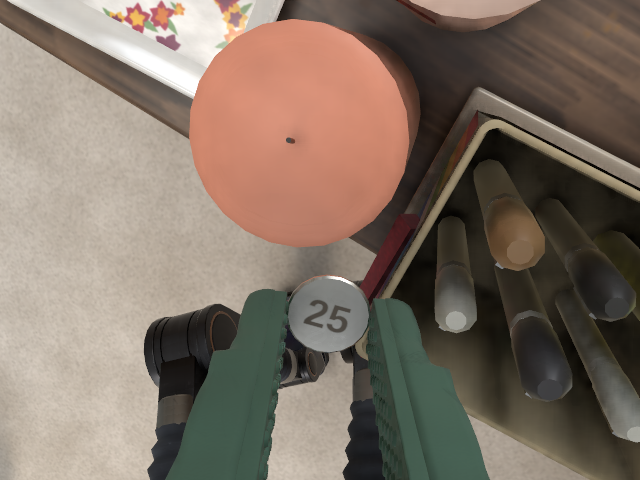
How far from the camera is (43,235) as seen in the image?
132.9cm

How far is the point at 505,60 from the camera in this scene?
31.9cm

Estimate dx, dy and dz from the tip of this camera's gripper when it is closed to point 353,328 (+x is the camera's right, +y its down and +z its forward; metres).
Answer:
(0.007, 0.002, -0.001)

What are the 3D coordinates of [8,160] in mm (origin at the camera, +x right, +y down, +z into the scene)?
(-695, -177, 1289)

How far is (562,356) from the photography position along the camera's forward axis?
222mm

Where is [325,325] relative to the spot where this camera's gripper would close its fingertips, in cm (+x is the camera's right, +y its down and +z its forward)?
(-0.1, 0.1, -0.2)

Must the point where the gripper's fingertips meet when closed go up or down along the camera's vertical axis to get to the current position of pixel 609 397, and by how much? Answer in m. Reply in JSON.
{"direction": "down", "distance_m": 0.041}

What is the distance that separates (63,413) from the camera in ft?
4.840

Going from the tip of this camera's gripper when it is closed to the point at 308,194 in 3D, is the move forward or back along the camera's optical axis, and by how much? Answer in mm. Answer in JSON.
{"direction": "forward", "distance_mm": 64}

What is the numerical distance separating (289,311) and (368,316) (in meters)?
0.022

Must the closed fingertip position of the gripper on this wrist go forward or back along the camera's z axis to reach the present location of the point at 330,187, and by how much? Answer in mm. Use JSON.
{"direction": "forward", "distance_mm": 62}

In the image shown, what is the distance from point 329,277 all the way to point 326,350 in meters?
0.023

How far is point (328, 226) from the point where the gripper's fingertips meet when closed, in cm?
7.3

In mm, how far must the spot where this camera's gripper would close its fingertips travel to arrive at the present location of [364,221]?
74

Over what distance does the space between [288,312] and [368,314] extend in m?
0.023

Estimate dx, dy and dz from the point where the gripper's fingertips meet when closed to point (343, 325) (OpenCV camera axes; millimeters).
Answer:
(4, 1, -2)

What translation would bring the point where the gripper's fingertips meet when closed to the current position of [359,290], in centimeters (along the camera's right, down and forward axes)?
(0.9, -0.9, -0.5)

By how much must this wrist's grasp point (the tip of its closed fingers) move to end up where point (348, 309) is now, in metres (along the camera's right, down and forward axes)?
(0.006, -0.004, -0.004)

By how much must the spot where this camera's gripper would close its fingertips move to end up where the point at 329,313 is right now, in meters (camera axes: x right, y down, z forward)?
(0.000, -0.002, -0.003)

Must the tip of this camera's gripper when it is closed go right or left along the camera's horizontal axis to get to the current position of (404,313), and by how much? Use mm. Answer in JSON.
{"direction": "right", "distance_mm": 20}
